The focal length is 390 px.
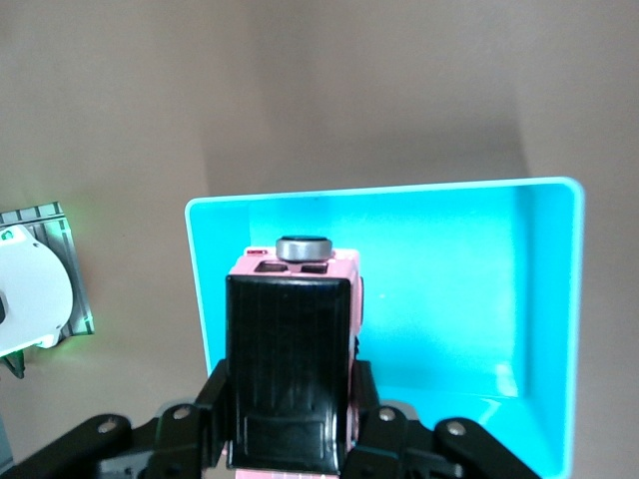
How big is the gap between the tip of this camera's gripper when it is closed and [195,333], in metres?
0.37

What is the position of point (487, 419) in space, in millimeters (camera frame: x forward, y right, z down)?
(362, 157, 169)

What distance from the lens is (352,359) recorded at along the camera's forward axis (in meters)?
0.15

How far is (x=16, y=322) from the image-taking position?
50.3cm

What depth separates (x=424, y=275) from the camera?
39.0cm

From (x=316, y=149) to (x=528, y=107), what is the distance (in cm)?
20.1

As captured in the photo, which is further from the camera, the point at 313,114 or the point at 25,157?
the point at 25,157

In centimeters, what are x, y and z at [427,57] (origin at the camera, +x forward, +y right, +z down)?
(35.5, 9.8, -17.0)

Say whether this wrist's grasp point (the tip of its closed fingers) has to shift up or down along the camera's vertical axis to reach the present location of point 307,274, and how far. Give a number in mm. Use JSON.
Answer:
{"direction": "up", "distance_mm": 48}

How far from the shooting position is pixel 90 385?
56.8cm

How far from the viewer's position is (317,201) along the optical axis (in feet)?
1.33

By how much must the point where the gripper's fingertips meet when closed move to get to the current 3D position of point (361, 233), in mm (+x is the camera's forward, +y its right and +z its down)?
(235, 52, -68)

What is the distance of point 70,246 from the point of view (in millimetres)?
526

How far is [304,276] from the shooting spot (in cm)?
13.1

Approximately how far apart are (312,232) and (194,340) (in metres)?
0.22

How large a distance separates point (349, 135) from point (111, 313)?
404 millimetres

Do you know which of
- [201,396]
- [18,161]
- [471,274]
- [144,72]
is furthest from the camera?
[18,161]

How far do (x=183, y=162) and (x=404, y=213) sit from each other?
0.26 meters

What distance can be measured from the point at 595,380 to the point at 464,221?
0.20m

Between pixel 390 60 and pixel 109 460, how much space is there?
1.215 ft

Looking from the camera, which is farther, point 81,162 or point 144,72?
point 81,162

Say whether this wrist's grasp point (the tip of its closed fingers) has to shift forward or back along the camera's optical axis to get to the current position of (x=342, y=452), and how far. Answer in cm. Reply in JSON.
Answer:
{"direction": "back", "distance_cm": 3.3}

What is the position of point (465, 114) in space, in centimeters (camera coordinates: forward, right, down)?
(35.5, 13.3, -11.7)

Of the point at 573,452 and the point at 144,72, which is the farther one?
the point at 144,72

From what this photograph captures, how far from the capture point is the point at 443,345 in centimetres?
39.7

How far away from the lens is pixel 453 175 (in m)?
0.37

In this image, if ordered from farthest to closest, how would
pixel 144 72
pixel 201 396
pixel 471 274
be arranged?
1. pixel 144 72
2. pixel 471 274
3. pixel 201 396
